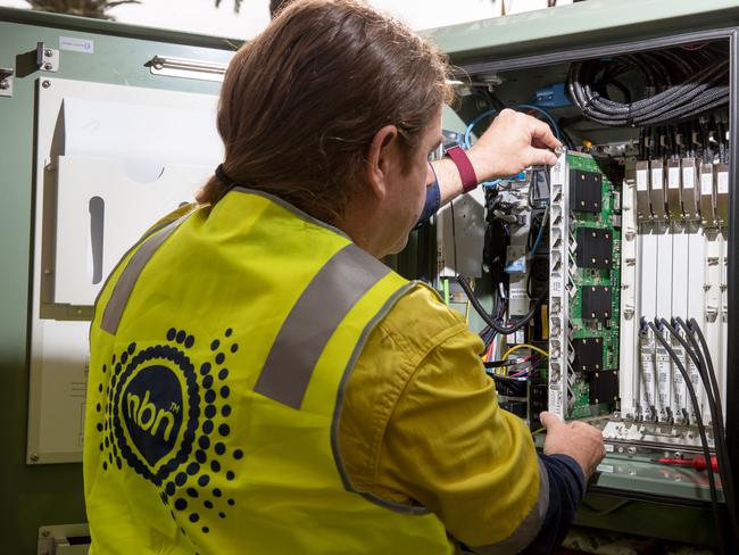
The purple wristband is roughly 2 cm across.
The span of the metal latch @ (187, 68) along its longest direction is 11 cm.
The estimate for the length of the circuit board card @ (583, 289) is 38 cm.
